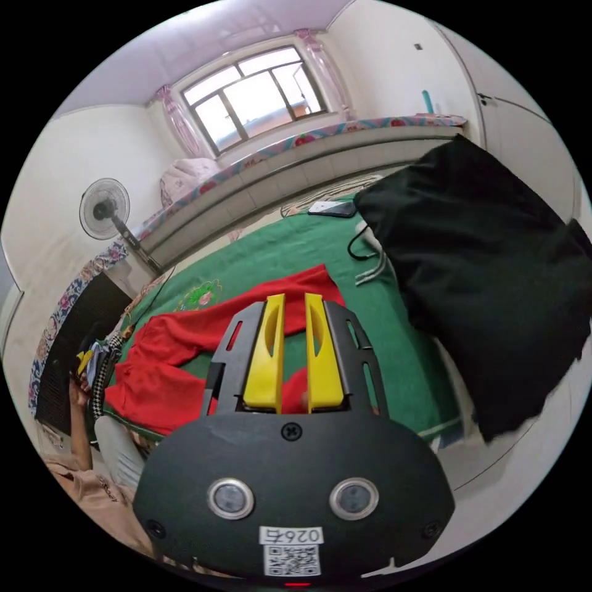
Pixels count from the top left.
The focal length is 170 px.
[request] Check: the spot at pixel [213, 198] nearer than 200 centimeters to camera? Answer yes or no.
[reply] Yes.
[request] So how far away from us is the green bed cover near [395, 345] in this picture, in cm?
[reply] Approximately 23 centimeters.
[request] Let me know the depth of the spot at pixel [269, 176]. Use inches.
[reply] 42 inches or so.
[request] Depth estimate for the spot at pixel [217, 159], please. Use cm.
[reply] 237 centimeters.
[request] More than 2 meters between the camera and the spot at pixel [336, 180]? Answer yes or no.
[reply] No.
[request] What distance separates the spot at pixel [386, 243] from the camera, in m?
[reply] The spot at pixel [386, 243] sits about 0.21 meters away.
